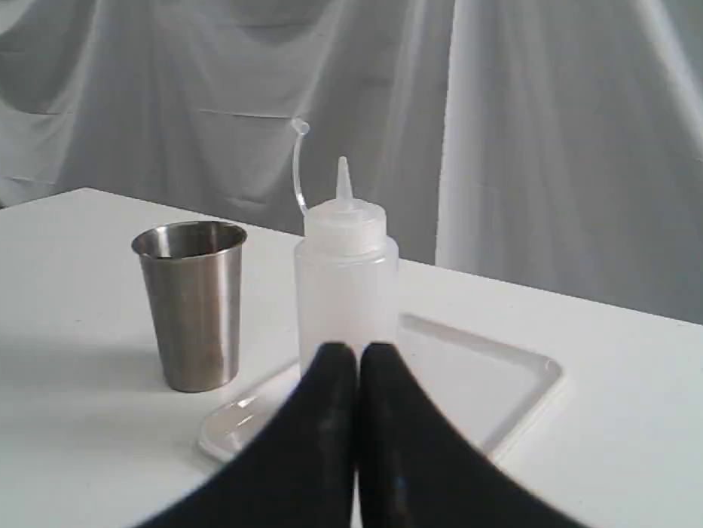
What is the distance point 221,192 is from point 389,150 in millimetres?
673

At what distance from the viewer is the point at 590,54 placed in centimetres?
128.7

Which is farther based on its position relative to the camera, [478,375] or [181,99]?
[181,99]

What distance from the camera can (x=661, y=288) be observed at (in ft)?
4.364

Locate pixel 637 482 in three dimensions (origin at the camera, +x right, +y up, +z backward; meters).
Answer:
(0.189, -0.144, -0.464)

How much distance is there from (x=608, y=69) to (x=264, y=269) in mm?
830

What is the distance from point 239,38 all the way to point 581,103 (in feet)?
3.215

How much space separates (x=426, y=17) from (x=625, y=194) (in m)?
0.555

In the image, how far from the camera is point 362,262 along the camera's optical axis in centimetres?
42.8

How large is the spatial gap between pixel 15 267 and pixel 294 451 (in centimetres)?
86.5

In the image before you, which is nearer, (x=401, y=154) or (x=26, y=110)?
(x=401, y=154)

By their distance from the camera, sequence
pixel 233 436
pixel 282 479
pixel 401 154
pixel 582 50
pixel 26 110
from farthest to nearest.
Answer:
pixel 26 110 → pixel 401 154 → pixel 582 50 → pixel 233 436 → pixel 282 479

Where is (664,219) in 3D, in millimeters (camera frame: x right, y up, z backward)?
(589, 85, -1290)

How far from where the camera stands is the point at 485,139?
1.465 meters

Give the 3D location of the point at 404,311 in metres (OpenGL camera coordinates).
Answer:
(0.055, -0.048, -0.700)

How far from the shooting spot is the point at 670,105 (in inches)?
48.36

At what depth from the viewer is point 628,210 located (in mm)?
1327

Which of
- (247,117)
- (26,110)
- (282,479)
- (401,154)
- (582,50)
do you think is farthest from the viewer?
(26,110)

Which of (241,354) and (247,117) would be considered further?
(247,117)

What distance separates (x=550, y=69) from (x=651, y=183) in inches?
11.57

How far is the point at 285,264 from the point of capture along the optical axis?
0.836 meters

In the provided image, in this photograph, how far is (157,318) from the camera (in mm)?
556

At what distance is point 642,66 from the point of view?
4.062ft
